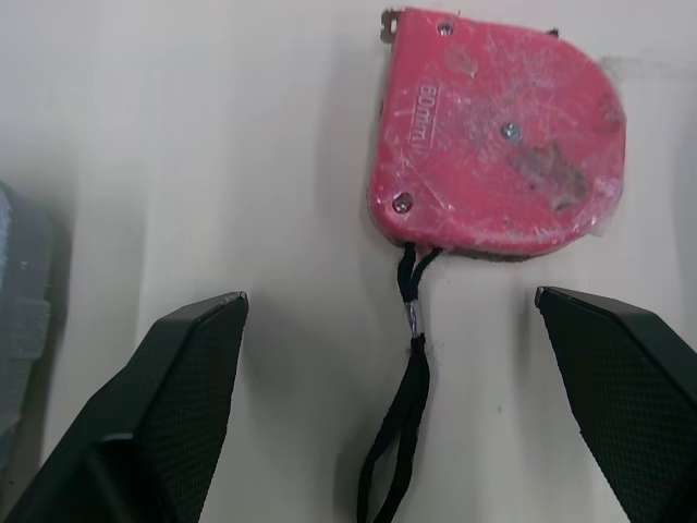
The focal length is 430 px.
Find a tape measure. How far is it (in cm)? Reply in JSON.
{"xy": [500, 142], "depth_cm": 10.0}
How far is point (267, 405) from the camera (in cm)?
10.1
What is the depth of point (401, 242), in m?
0.106
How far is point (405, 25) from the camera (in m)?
0.106
